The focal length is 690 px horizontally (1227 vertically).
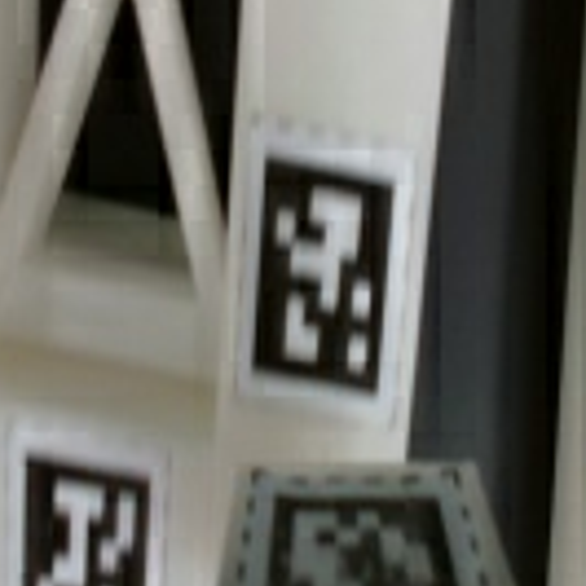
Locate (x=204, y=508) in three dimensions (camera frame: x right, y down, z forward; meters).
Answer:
(-0.015, 0.020, 0.116)

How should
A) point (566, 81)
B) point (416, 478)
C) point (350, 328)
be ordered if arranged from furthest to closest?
point (566, 81), point (350, 328), point (416, 478)

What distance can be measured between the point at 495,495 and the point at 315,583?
0.522 ft

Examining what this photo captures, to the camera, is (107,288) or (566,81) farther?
(566,81)

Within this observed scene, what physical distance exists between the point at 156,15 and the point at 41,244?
1.27 inches

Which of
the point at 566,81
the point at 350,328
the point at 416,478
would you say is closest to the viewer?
the point at 416,478

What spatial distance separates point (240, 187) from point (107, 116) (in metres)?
0.104

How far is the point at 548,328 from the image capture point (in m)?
0.206

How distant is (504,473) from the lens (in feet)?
0.697

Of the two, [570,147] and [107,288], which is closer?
[107,288]

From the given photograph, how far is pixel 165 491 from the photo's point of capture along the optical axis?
0.116m

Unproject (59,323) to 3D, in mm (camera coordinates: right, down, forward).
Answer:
(-40, 3, 121)

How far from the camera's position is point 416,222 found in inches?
4.29

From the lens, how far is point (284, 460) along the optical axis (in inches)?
4.50

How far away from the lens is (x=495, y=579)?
6.9cm

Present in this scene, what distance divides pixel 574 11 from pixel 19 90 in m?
0.146

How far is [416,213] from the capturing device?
109mm

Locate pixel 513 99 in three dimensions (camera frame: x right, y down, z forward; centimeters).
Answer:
(6.3, -3.1, 19.8)

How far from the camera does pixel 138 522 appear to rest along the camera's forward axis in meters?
0.117

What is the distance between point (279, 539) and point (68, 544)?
59 mm

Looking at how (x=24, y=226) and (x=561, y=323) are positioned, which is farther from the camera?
(x=561, y=323)

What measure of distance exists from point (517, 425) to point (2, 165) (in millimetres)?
152

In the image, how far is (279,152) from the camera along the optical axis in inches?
4.25
